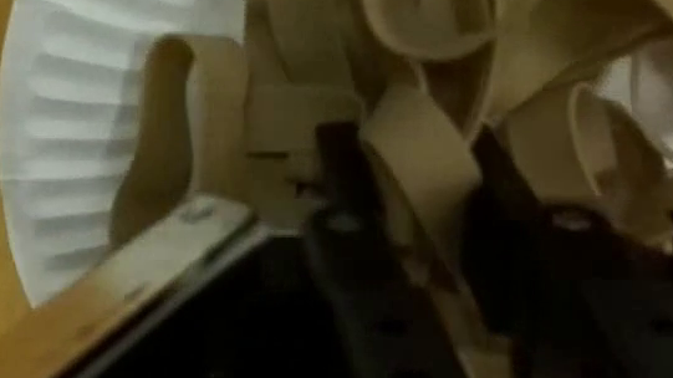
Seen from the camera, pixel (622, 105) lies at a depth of 168mm.
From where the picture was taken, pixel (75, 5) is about 168mm away.
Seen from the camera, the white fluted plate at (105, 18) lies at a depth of 170mm.
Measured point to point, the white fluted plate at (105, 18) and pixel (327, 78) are 47mm apart.
